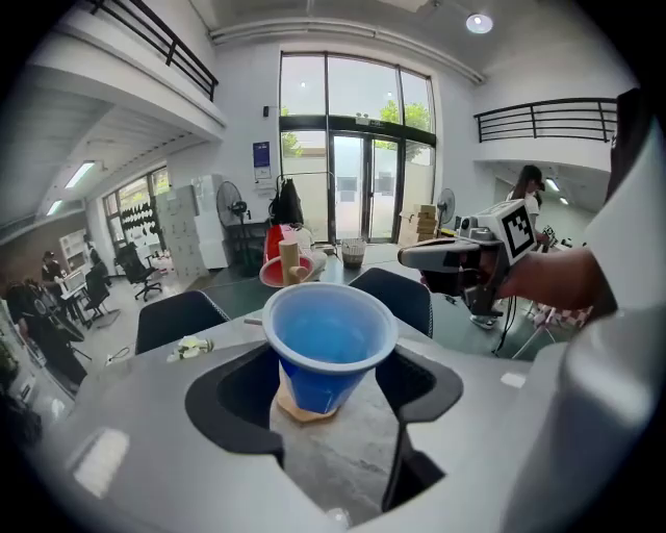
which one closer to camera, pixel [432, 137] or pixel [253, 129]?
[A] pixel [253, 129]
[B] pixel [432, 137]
A
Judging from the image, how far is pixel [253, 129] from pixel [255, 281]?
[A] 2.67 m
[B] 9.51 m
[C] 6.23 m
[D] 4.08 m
A
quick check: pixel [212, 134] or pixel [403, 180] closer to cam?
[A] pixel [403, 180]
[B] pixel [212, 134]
B
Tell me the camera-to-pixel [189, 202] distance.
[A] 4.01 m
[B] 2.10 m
B
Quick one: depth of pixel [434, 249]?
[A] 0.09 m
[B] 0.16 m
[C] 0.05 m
B
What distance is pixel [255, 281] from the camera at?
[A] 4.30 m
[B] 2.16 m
B
